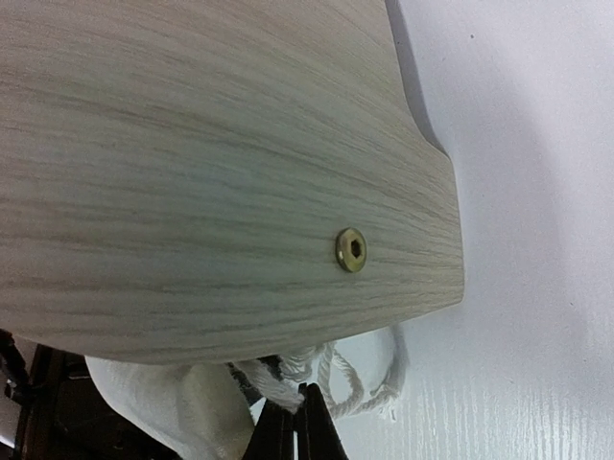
From the viewpoint of this photo, the spot at column 318, row 207 is 81 mm away.
Looking at the spot at column 571, row 260 and the spot at column 489, row 300, the camera sits closer to the spot at column 571, row 260.
Along the camera's viewing axis, the spot at column 225, row 243 is 62 mm out.
Relative to the camera, the spot at column 543, row 348 sits at a depth of 122 mm.
